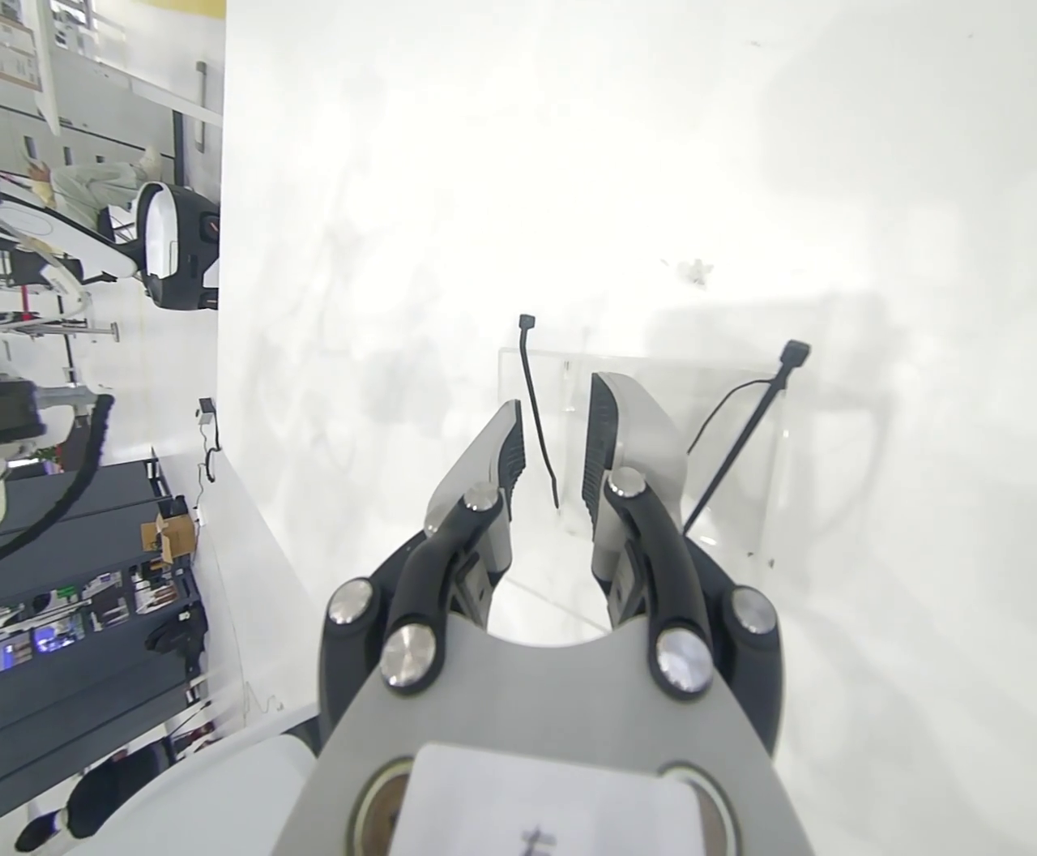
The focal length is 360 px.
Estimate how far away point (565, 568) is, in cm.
17.6
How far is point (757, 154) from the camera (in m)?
0.116
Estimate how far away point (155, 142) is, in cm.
253.3
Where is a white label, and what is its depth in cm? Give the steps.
Pixel: (470, 801)
Endpoints: (405, 800), (696, 800)
Size in the image = 696 − 405 = 291 px
Actual size ≈ 3.8 cm
Depth = focal length × actual size / size in the image = 360 × 3.8 / 291 = 4.7 cm
